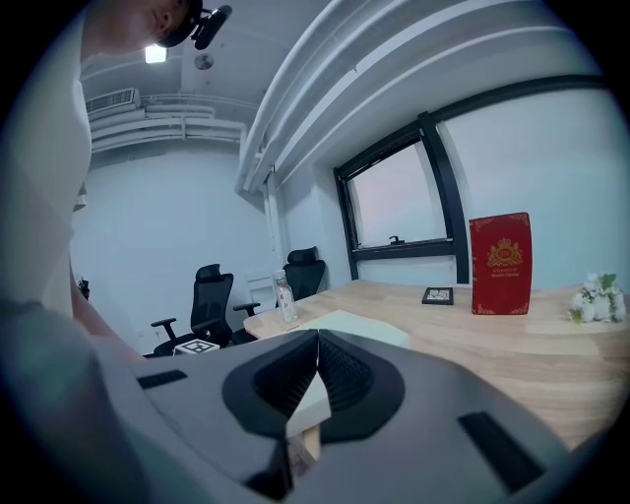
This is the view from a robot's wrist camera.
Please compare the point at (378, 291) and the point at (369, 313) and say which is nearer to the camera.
It's the point at (369, 313).
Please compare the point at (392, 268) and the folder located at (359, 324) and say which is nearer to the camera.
It's the folder located at (359, 324).
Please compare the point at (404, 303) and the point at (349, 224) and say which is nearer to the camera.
It's the point at (404, 303).
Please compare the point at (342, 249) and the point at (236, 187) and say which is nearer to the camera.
It's the point at (342, 249).
